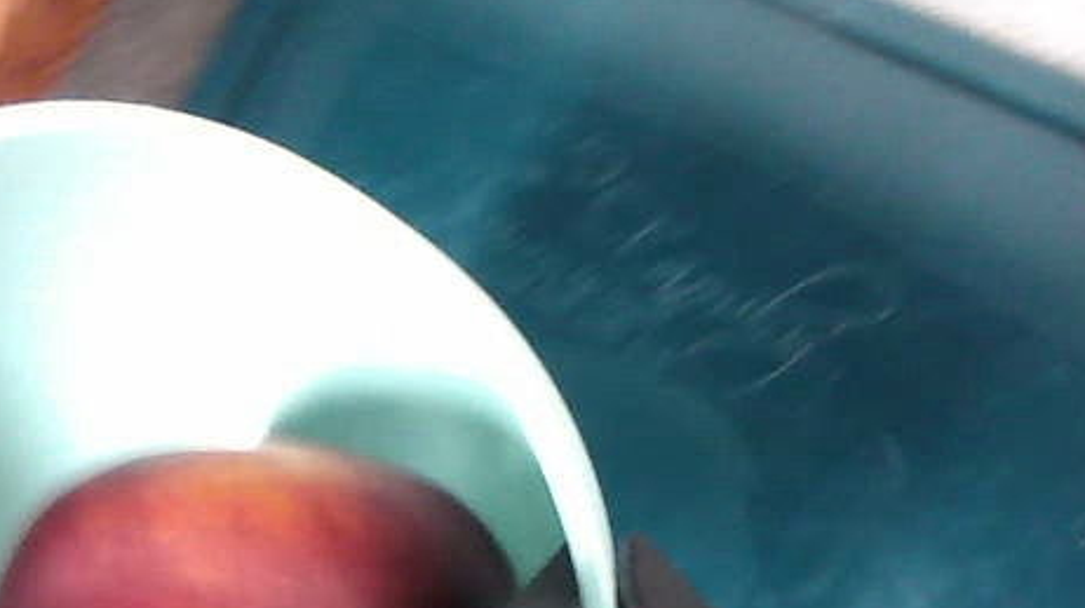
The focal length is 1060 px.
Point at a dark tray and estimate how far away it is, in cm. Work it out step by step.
Position in the image: (940, 348)
Edge pixels: (622, 532), (898, 8)
Size in the image = √((898 − 622)² + (532 − 8)²) = 592 px
Real size ≈ 13.5 cm
Distance from the camera = focal length × real size ÷ size in the image = 1060 × 13.5 ÷ 592 = 24.2 cm
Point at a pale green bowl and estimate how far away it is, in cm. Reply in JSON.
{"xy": [83, 287], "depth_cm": 14.5}
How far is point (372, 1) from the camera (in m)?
0.27
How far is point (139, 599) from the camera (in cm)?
11.5
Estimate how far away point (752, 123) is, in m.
0.25
